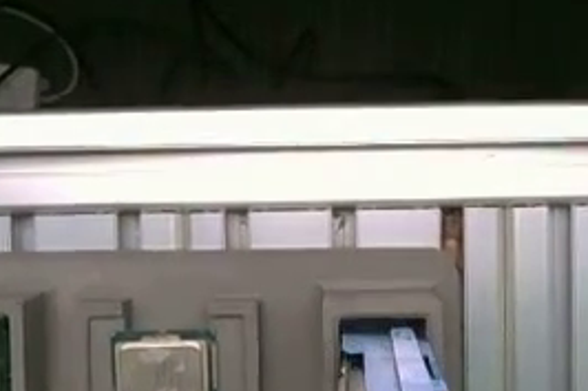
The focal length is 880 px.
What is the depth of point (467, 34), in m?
1.149
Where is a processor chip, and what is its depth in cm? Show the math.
Location: (164, 376)
Opposite edges: (116, 385), (213, 382)
Span in the image = √((213 − 116)² + (385 − 382)²) = 97 px
True span ≈ 3.4 cm
Depth = focal length × true span / span in the image = 880 × 3.4 / 97 = 30.8 cm
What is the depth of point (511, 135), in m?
0.325
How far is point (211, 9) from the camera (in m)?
1.148
